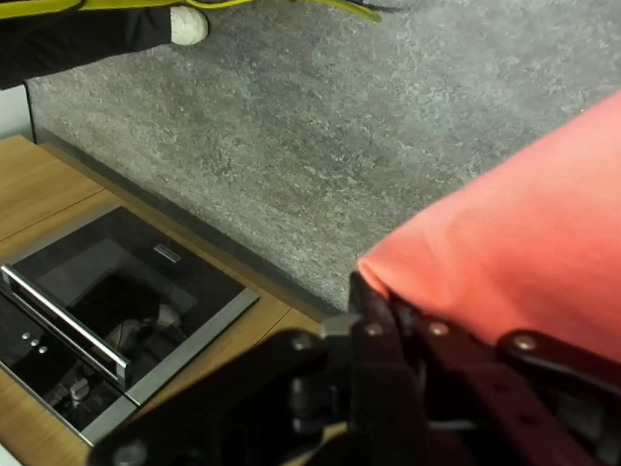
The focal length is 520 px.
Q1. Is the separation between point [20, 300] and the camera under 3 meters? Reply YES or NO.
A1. YES

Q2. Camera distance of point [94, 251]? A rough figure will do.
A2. about 1.4 meters

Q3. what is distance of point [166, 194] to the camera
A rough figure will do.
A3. about 1.7 meters

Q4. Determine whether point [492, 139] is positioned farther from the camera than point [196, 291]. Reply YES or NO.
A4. NO

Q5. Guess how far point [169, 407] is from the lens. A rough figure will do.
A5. about 0.1 meters

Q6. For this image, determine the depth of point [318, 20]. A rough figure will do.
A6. about 1.2 meters

